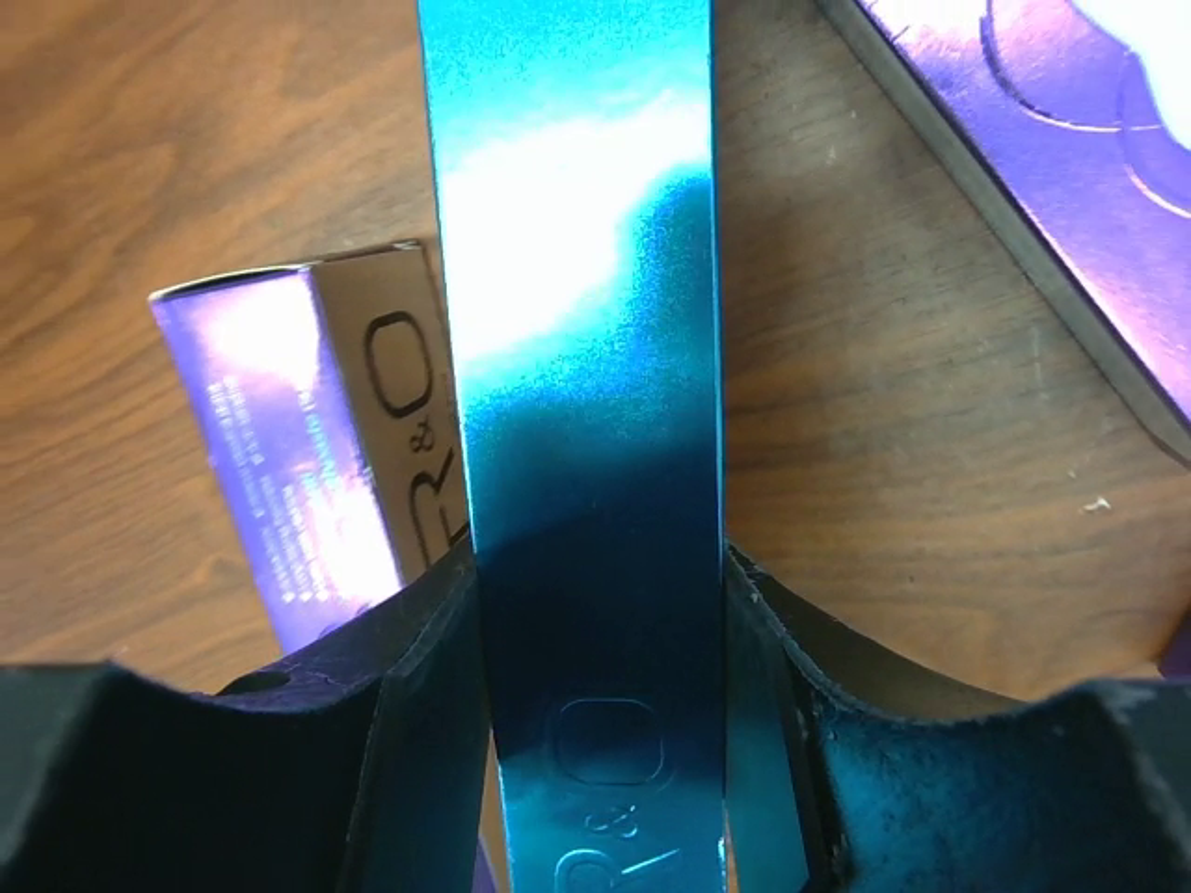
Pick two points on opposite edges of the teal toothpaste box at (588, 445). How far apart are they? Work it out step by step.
Actual span ≈ 3.9 cm
Edge pixels: (463, 449), (720, 442)
Span in pixels = √((720 − 463)² + (449 − 442)²) = 257 px
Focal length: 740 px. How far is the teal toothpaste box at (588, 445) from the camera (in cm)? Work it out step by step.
Distance from the camera = focal length × actual span / span in pixels = 740 × 3.9 / 257 = 11.2 cm
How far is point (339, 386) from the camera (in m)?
0.15
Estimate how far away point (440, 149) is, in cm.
10.2
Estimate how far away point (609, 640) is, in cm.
11.8
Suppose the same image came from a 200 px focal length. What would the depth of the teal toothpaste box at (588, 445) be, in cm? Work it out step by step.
Distance from the camera = focal length × actual span / span in pixels = 200 × 3.9 / 257 = 3.0 cm
